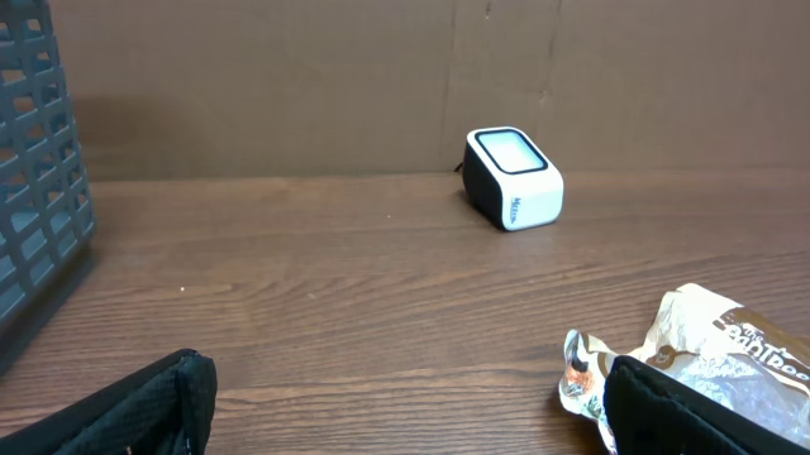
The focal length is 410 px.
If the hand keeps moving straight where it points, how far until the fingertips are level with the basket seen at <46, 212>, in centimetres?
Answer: About 21.4 centimeters.
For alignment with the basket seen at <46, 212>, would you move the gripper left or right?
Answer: Left.
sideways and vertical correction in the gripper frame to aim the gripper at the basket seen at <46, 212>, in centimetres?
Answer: Left: 27.6 centimeters; down: 5.5 centimeters.
